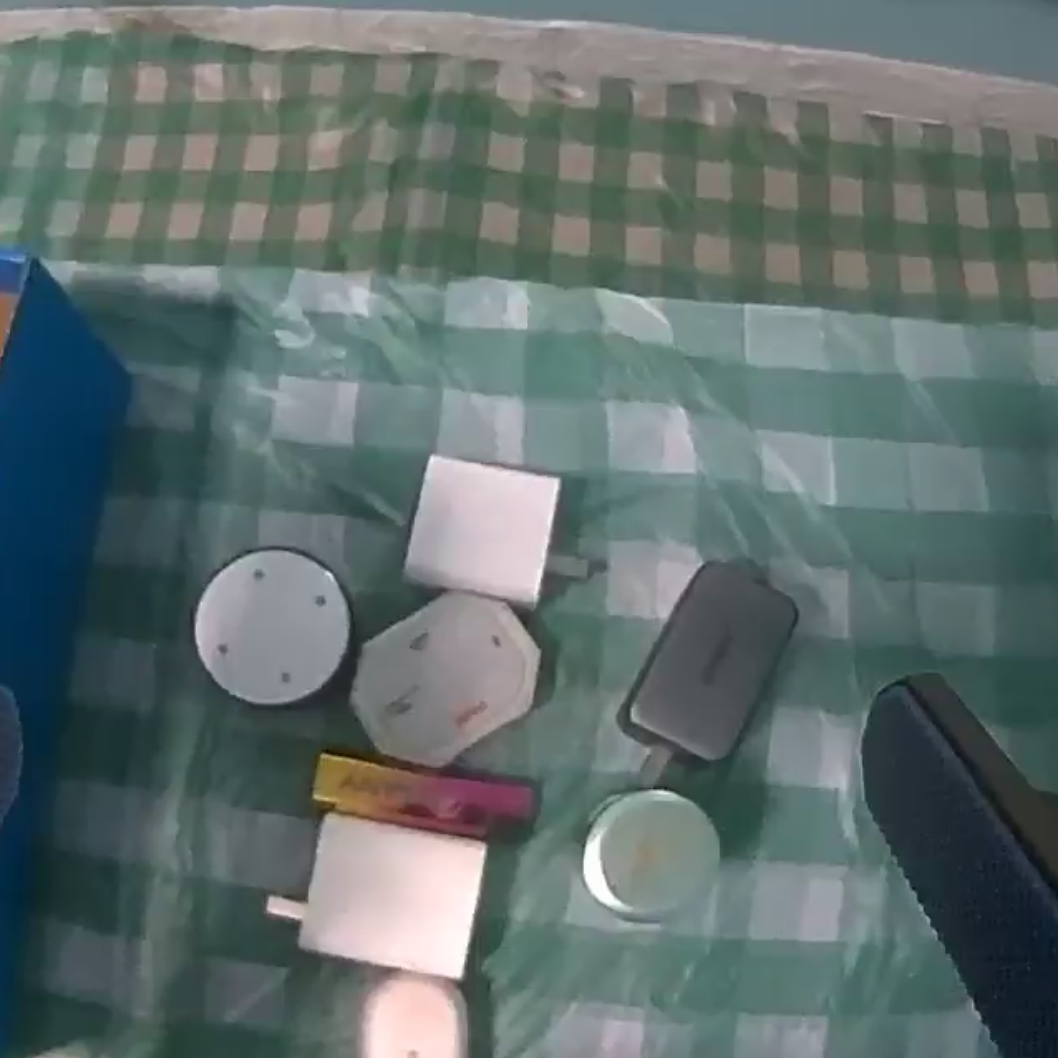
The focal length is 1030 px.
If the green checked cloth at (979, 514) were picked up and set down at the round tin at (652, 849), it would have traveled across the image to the left.
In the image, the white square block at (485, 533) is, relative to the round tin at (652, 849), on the left.
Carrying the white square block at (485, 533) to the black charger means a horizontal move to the right in the frame.
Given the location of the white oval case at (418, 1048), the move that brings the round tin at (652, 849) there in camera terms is 7.3 cm left, 8.3 cm down and 0.9 cm forward.
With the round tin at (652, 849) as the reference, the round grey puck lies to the left in the picture.
